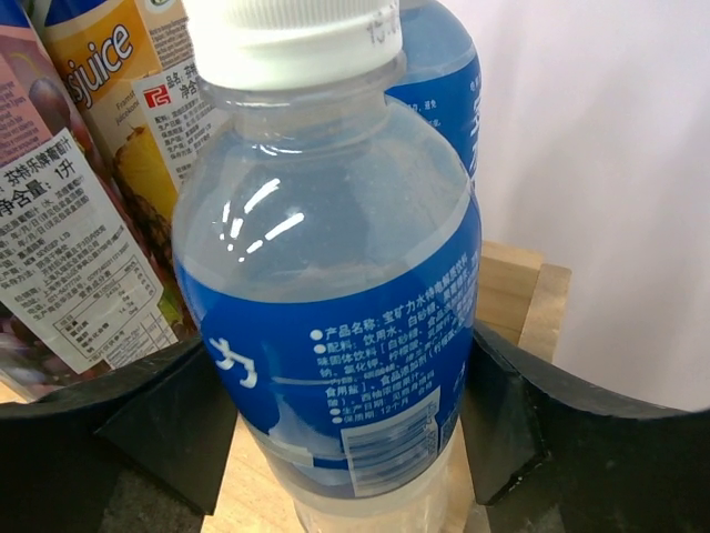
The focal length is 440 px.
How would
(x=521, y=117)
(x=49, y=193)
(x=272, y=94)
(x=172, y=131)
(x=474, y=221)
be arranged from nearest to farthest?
(x=272, y=94)
(x=474, y=221)
(x=49, y=193)
(x=172, y=131)
(x=521, y=117)

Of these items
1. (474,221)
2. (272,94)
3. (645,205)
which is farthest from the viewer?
(645,205)

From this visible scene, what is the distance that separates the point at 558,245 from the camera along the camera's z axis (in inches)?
13.81

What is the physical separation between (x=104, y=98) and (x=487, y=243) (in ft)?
0.611

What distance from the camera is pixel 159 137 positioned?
17.5cm

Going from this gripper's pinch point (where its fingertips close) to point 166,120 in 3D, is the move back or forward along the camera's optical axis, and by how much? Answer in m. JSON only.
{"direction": "forward", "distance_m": 0.024}

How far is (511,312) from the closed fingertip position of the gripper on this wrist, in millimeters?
125

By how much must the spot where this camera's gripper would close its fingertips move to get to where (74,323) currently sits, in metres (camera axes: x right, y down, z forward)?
(-0.102, 0.004, 0.012)

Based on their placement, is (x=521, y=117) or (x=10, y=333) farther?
(x=521, y=117)

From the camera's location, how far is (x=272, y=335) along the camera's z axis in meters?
0.075

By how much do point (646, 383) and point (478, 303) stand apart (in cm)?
16.4

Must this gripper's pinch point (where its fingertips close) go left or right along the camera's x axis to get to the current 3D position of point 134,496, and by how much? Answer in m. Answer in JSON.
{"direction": "left", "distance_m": 0.036}

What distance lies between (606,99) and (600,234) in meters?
0.091

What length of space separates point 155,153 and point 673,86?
0.269m

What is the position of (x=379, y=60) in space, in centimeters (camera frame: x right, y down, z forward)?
(0.3, -3.3, 7.0)

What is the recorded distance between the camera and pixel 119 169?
178 millimetres

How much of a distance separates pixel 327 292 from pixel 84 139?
132 millimetres

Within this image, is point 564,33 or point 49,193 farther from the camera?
point 564,33

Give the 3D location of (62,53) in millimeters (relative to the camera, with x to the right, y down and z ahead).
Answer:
(-102, -71, 146)

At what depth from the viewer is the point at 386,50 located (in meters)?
0.070

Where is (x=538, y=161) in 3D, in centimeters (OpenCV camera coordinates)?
(13.9, -8.1, 34.4)

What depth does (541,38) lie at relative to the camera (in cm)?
30.9

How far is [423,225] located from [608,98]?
0.861 feet

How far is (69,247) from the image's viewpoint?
150 mm

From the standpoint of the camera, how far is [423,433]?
103 millimetres

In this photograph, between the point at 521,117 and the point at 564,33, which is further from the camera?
the point at 521,117

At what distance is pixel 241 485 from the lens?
201 mm
